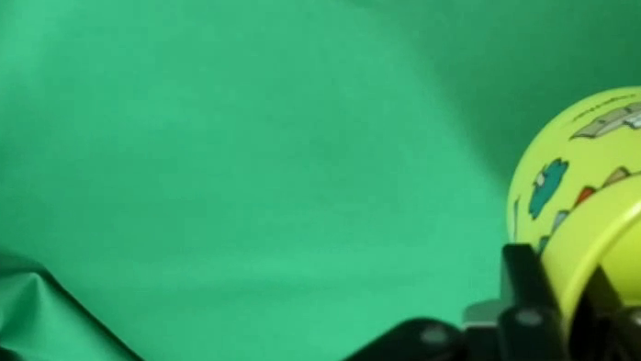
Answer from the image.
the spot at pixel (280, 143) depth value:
29.7 cm
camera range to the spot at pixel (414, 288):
30.5 cm
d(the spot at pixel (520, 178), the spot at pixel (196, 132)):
15.3 cm
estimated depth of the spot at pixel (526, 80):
26.8 cm
